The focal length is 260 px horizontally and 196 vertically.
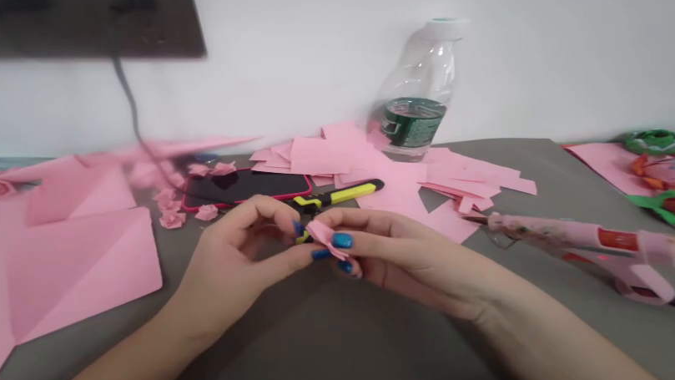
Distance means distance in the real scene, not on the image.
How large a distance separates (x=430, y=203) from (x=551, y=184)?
0.168 metres

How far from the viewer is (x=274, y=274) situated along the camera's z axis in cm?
17.5

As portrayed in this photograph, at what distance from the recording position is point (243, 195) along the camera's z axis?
32.5 cm

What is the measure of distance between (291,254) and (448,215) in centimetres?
20.7

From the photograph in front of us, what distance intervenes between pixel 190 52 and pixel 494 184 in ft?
1.241

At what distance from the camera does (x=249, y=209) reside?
18.0 centimetres

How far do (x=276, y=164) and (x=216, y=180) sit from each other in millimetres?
82

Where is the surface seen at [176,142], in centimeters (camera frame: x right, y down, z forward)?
(-21.5, -8.1, 30.8)

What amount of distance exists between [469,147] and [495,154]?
1.29 inches

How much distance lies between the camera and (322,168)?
33.2 centimetres

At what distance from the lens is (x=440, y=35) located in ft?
0.724

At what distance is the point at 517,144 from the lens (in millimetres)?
437

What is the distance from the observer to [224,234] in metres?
0.174

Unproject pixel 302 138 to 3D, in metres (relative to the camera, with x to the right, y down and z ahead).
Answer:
(-0.047, -0.091, 0.337)

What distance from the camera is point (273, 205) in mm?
184

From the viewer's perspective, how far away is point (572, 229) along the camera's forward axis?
253 mm

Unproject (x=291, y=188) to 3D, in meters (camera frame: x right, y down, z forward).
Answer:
(-0.059, -0.001, 0.329)
